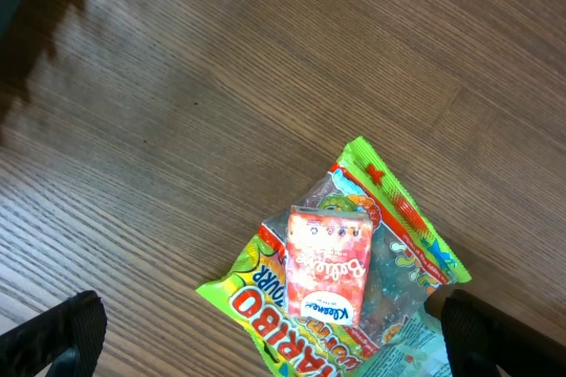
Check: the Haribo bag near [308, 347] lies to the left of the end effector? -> no
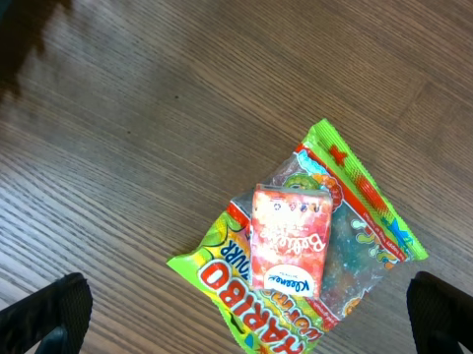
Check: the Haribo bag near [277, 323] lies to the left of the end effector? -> no
